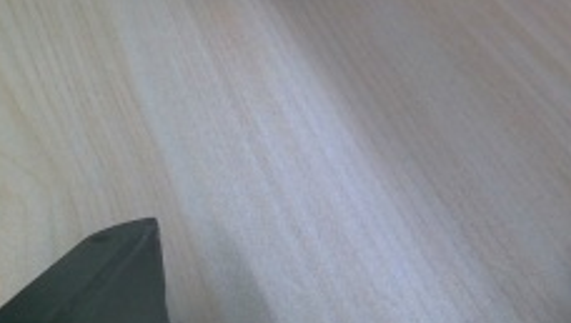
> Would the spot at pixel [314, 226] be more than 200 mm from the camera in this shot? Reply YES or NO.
NO
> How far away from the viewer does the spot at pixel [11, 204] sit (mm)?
121 mm
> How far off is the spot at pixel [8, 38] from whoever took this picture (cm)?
15.0 cm
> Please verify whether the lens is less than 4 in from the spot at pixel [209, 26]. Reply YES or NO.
NO
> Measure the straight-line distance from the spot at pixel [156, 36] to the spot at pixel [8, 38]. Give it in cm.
3.8 cm
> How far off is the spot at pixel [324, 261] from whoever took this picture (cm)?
10.5 cm
